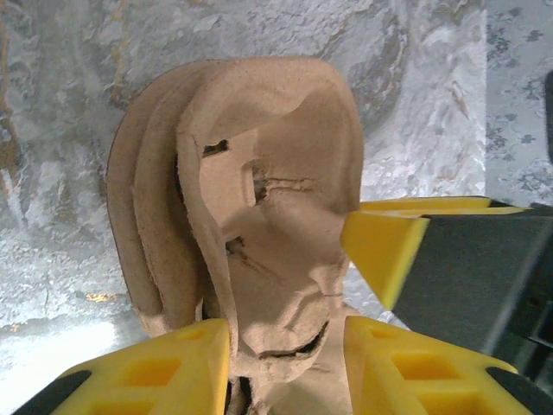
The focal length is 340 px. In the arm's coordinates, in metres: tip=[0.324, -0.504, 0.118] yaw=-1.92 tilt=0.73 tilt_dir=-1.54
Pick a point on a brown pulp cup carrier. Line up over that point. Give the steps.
Brown pulp cup carrier: at (235, 166)
Where the gripper would land: (162, 251)
Gap right in the image ≈ 0.030 m
Gap up in the image ≈ 0.041 m
Image right, in the arm's axes = (cos(yaw), sin(yaw)) = (cos(-1.92), sin(-1.92)) = (-0.342, -0.940)
Image up, in the arm's axes = (-sin(yaw), cos(yaw)) = (0.940, -0.342)
Move = gap right × image right + gap up × image up = 0.030 × (-0.342, -0.940) + 0.041 × (0.940, -0.342) = (0.028, -0.042) m
Target = tip + move = (0.324, -0.504) + (0.028, -0.042) = (0.352, -0.546) m
Distance to move = √(0.028² + (-0.042)²) = 0.050 m
Lined up to begin with (within 0.02 m)? 0.050 ≥ 0.02, so no
